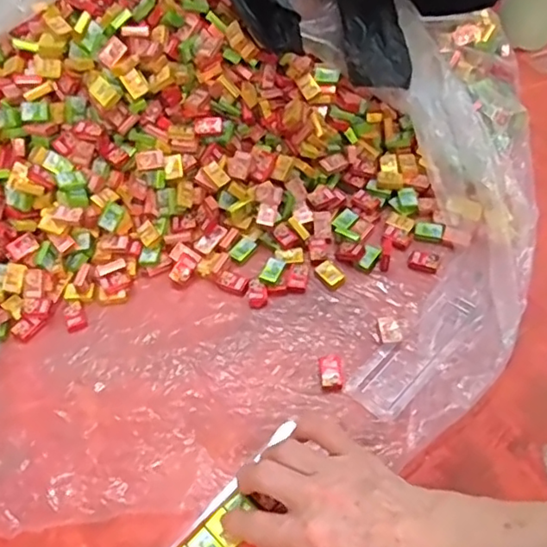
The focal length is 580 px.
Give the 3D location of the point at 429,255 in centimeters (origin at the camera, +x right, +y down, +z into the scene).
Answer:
(14.4, -1.6, 54.0)

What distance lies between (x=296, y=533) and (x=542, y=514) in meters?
0.146

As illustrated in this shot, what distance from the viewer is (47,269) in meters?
0.528

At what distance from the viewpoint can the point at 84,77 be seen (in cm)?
53.9

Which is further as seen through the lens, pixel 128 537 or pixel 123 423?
pixel 123 423

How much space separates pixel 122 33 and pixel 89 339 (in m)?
0.280

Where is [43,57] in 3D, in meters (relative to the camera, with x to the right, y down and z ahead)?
(-0.219, -0.205, 0.551)

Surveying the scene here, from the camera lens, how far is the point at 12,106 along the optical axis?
0.542 metres

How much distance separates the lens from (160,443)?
1.454 ft

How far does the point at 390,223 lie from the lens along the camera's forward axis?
56.5 cm

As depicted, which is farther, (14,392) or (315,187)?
(315,187)

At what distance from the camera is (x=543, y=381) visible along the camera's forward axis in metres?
0.464

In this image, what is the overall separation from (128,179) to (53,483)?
278 mm

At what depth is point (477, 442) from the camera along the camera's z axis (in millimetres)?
438

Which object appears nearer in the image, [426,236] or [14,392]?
[14,392]

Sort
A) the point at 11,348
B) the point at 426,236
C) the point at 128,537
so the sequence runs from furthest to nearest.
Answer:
the point at 426,236 → the point at 11,348 → the point at 128,537

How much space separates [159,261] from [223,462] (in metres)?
0.195

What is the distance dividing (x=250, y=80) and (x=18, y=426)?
1.221 ft

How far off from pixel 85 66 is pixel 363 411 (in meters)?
0.394

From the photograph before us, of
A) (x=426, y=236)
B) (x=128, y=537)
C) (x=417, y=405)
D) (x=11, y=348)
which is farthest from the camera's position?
(x=426, y=236)

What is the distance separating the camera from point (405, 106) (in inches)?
22.17

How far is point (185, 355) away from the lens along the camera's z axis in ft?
1.609

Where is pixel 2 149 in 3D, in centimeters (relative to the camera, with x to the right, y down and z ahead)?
(-25.6, -11.7, 54.8)
